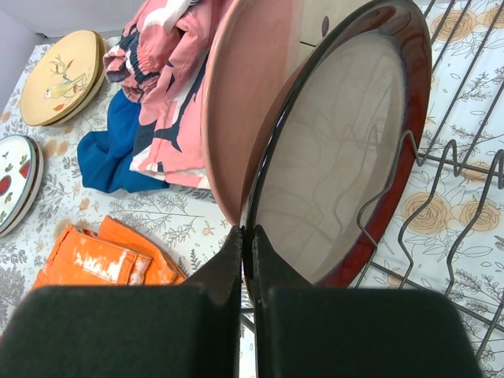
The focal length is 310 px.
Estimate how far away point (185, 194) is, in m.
0.40
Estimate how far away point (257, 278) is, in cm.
8.5
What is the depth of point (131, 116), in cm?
39.8
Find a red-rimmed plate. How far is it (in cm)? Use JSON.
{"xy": [359, 90], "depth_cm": 19.3}
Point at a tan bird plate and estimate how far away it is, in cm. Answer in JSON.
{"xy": [60, 82], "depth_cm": 57.9}
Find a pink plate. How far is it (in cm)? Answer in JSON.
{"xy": [253, 57], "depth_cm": 17.3}
